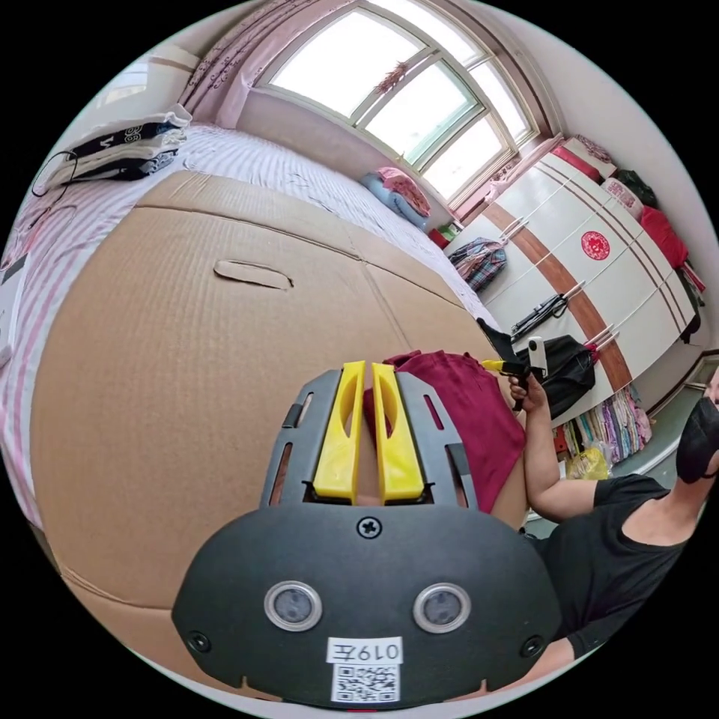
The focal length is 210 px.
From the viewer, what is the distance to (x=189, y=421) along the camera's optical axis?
23.3cm

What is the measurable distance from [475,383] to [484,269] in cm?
366.9

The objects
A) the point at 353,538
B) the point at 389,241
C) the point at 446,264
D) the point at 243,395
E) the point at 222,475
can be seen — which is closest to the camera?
the point at 353,538

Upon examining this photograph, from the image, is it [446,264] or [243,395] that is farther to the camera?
[446,264]

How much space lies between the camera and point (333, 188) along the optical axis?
1648 mm

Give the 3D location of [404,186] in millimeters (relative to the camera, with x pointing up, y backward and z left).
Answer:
(2748, -2516, -605)

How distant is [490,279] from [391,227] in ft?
8.945

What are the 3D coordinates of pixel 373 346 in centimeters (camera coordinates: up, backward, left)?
(5.2, -57.2, -2.3)

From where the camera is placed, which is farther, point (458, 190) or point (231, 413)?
point (458, 190)

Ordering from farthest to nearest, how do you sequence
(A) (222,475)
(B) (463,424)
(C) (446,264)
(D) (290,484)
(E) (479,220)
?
(E) (479,220) > (C) (446,264) > (B) (463,424) > (A) (222,475) > (D) (290,484)

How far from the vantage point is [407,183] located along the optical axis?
2502 millimetres

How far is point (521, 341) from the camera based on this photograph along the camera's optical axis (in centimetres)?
314.2

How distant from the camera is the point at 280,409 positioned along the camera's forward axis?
334 millimetres

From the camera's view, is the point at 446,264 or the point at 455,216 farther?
the point at 455,216

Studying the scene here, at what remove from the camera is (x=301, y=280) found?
0.542m

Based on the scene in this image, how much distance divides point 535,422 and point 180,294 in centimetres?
131.5

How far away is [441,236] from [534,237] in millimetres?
2070

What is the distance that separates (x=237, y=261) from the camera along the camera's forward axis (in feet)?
1.437

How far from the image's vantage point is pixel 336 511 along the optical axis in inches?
3.84

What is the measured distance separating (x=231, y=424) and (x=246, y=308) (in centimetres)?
24.3

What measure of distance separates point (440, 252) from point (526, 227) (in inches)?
84.37

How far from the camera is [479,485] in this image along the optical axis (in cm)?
47.8

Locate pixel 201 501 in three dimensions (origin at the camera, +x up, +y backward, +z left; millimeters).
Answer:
(-177, -190, 212)
